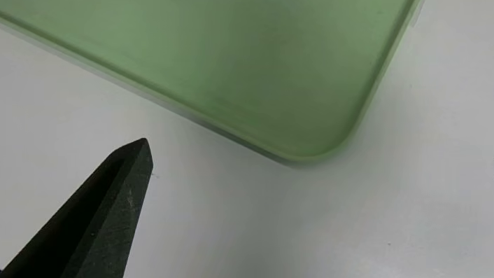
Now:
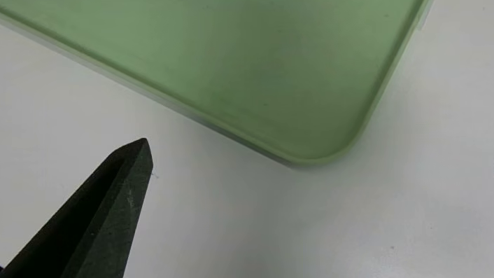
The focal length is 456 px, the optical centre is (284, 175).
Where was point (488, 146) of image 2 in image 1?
[487, 146]
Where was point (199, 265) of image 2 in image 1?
[196, 264]
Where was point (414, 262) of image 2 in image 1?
[411, 258]
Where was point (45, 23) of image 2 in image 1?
[39, 24]
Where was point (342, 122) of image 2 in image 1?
[337, 120]
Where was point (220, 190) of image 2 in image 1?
[216, 189]
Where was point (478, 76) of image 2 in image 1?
[473, 72]
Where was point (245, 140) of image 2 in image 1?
[241, 139]
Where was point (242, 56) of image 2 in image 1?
[236, 55]
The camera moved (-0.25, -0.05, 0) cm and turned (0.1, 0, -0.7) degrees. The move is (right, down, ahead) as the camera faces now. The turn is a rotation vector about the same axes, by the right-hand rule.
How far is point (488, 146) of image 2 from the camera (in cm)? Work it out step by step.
In image 1: (487, 146)
Lens distortion: small
Corrected for the turn = (487, 146) rotated by (-0.1, 0, 0.7) degrees = (487, 149)
Shift in y = 149 - 146 = 3 px, too small to triangulate
Depth ≈ 27.4 cm
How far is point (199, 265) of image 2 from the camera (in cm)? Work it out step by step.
In image 1: (196, 264)
Lens distortion: small
Corrected for the turn = (196, 264) rotated by (-0.1, 0, 0.7) degrees = (195, 264)
Shift in x = 195 - 199 = -4 px, too small to triangulate
Depth ≈ 27.9 cm
